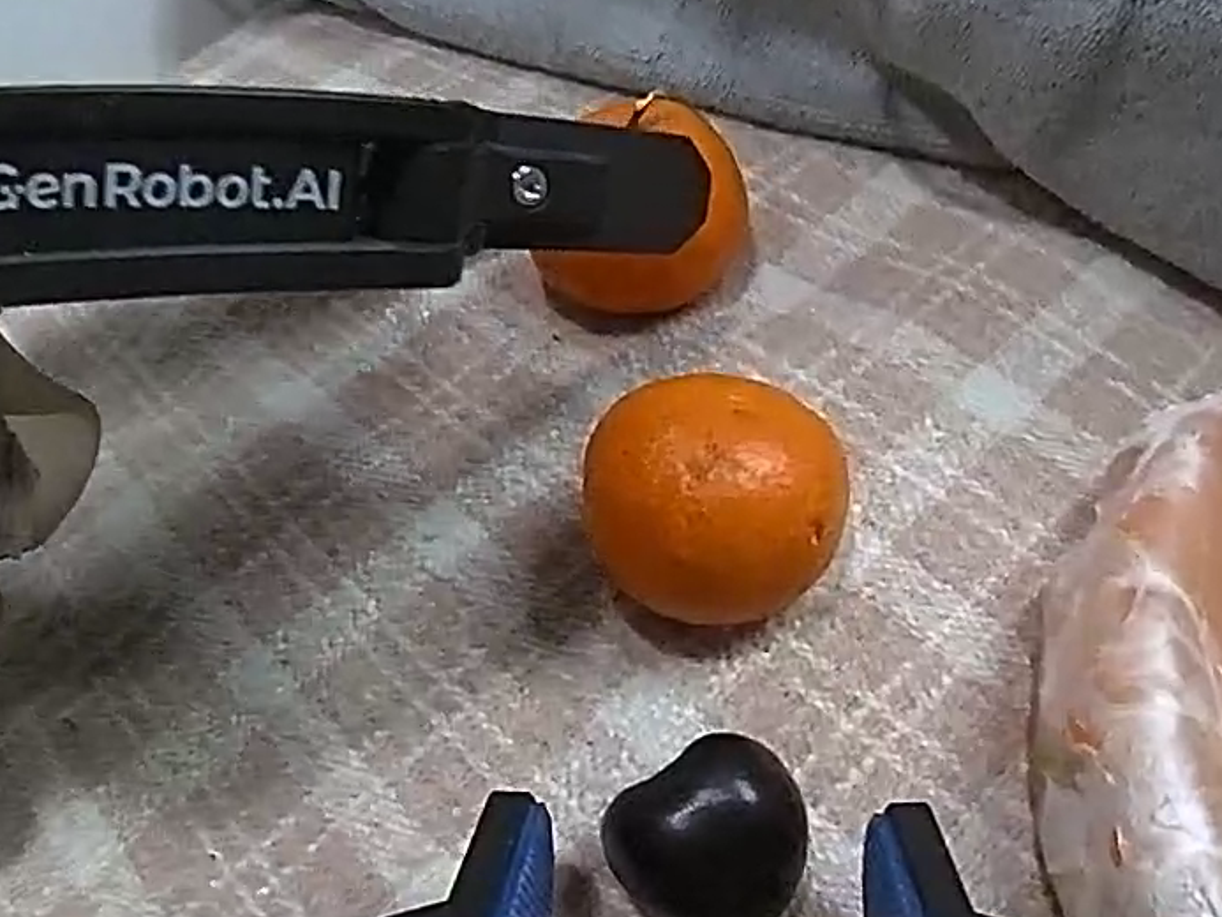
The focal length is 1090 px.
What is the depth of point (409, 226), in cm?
9.8
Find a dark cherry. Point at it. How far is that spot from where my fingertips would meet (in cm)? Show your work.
Where the fingertips would meet: at (703, 855), depth ≈ 12.9 cm
Dark cherry: at (707, 836), depth ≈ 12.2 cm
Forward = object depth - fingertip depth = 12.2 - 12.9 = -0.7 cm
Right of the fingertips ≈ 0.0 cm
Down from the fingertips ≈ -0.4 cm
Distance = sqrt(forward^2 + right^2 + down^2) = sqrt((-0.7)^2 + 0.0^2 + (-0.4)^2) = 0.8 cm
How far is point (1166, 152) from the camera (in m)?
0.166
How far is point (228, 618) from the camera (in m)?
0.168
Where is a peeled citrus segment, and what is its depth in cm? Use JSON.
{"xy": [1175, 748], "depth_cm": 11.1}
